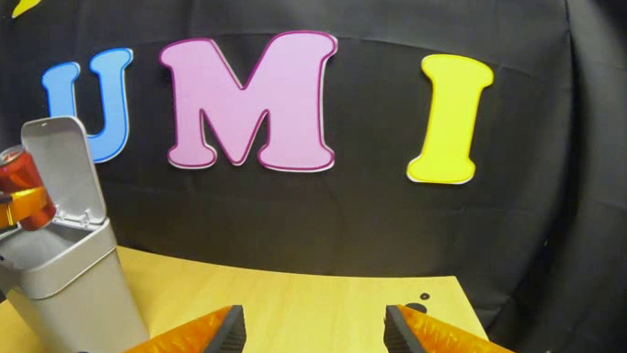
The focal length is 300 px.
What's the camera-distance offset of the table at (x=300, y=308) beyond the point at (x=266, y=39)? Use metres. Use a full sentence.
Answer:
The range offset of the table at (x=300, y=308) beyond the point at (x=266, y=39) is 0.077 meters.
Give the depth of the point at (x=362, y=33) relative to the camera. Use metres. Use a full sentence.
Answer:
The point at (x=362, y=33) sits 0.478 meters from the camera.
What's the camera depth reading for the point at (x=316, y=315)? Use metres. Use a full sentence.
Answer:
In camera coordinates, the point at (x=316, y=315) has a depth of 0.540 meters.
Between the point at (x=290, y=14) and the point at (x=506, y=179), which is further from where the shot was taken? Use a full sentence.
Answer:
Of the point at (x=506, y=179) and the point at (x=290, y=14), the one sitting further away is the point at (x=506, y=179).
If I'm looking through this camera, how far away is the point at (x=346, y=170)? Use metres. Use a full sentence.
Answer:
The depth of the point at (x=346, y=170) is 0.575 meters.
